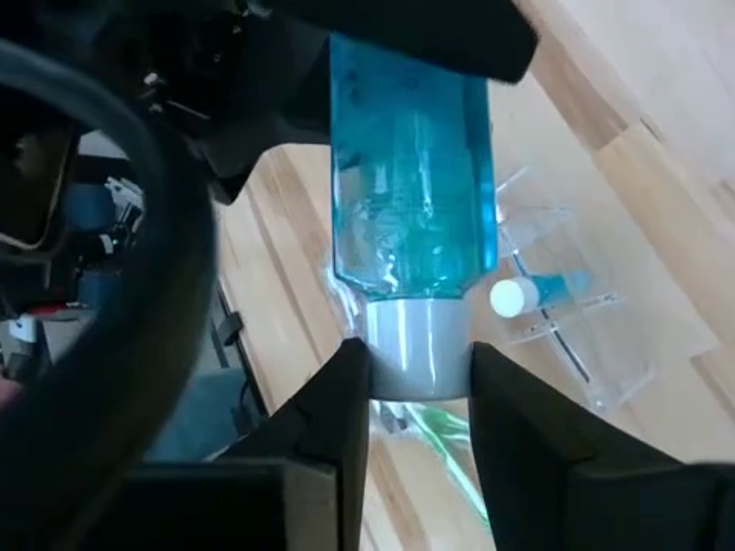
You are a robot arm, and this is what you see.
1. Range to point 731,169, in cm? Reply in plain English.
Relative to the camera, point 731,169 sits at a depth of 29.3cm.
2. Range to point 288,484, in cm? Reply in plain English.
Relative to the camera, point 288,484 sits at a depth of 4.2cm.
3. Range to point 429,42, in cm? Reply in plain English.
Relative to the camera, point 429,42 sits at a depth of 8.9cm.
